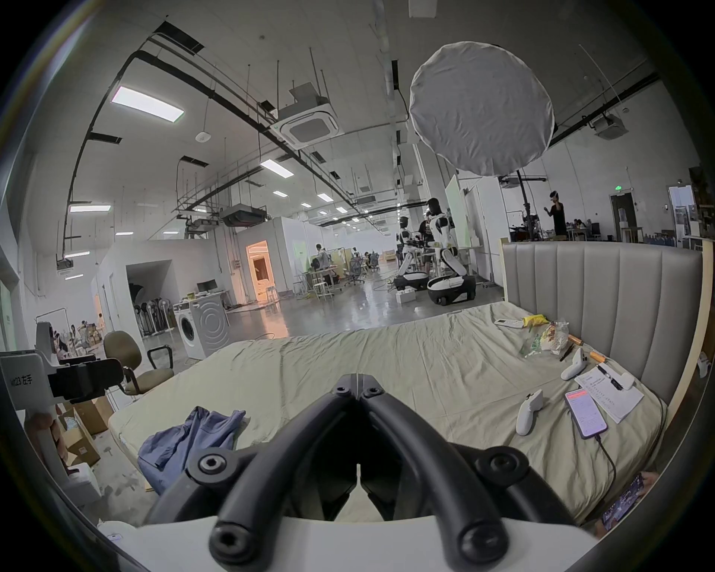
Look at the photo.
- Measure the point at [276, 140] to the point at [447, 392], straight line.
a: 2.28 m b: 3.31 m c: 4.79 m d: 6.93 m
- c: 4.79 m
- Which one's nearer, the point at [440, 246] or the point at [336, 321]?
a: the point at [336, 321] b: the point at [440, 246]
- b: the point at [440, 246]
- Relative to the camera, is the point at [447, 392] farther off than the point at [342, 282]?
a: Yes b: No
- b: No
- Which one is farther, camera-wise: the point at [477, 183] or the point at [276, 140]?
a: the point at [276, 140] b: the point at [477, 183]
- a: the point at [276, 140]
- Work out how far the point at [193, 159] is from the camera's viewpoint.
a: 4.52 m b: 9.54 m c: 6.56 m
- a: 4.52 m
